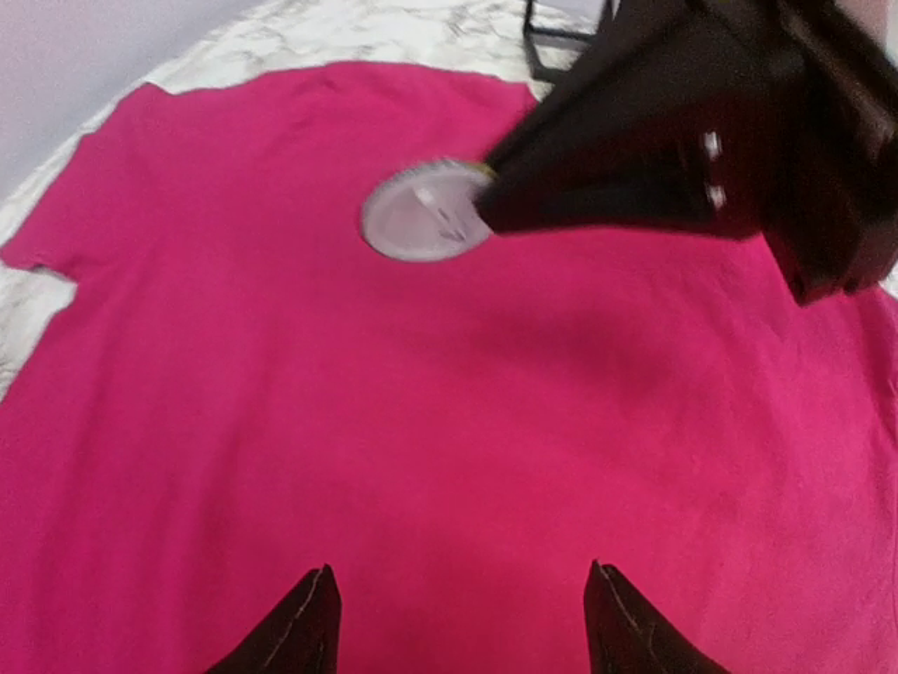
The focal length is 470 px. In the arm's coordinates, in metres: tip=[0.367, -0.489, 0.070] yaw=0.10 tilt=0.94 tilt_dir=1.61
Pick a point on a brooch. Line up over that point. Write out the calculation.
Brooch: at (421, 211)
Where the gripper would land: (449, 590)
Gap right in the image ≈ -0.010 m
Gap up in the image ≈ 0.091 m
Image right, in the arm's axes = (cos(yaw), sin(yaw)) = (cos(0.10), sin(0.10)) = (0.995, 0.100)
Image up, in the arm's axes = (-sin(yaw), cos(yaw)) = (-0.100, 0.995)
Move = gap right · image right + gap up · image up = -0.010 · (0.995, 0.100) + 0.091 · (-0.100, 0.995) = (-0.019, 0.090) m
Target = tip + move = (0.367, -0.489) + (-0.019, 0.090) = (0.348, -0.399) m
Length of the move = √((-0.019)² + 0.090²) = 0.092 m
Lined up before moving (within 0.02 m)? 0.092 ≥ 0.02, so no
